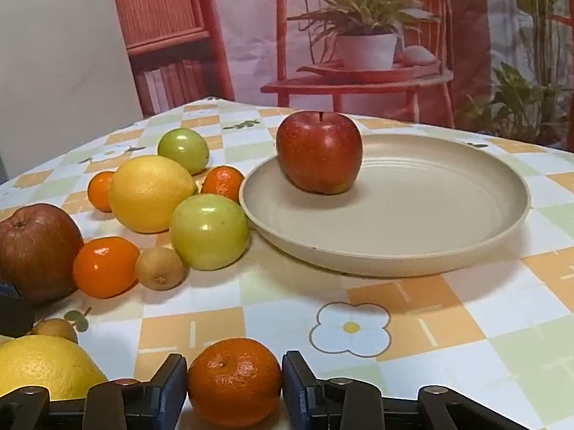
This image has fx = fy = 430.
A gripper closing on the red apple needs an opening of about 6 cm.
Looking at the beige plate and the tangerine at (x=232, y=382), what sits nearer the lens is the tangerine.
